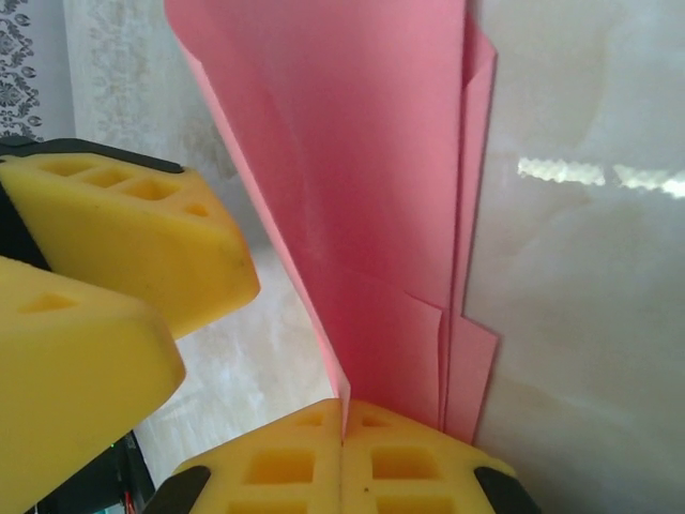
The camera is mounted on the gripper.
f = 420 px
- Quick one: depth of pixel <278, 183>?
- Pixel <278, 183> sits about 9.9 centimetres away.
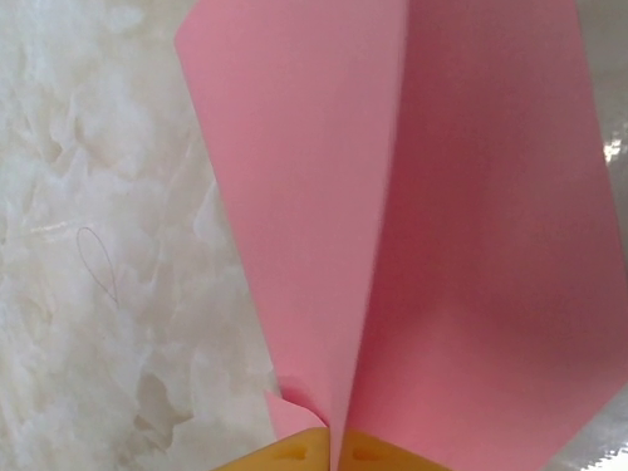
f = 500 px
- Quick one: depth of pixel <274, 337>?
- Pixel <274, 337> sits about 14.6 centimetres away.
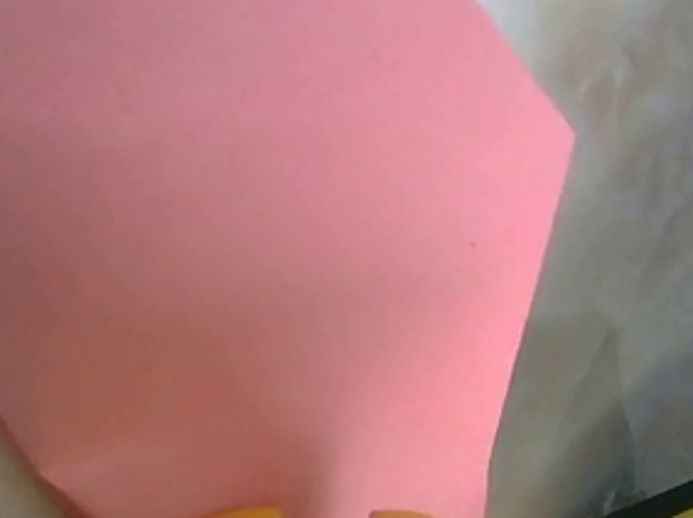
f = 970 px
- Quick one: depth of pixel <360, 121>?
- Pixel <360, 121> sits about 9.6 centimetres away.
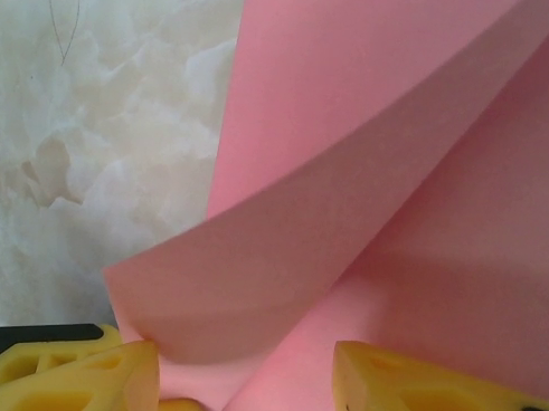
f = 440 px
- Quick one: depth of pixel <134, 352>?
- Pixel <134, 352> sits about 8.2 centimetres away.
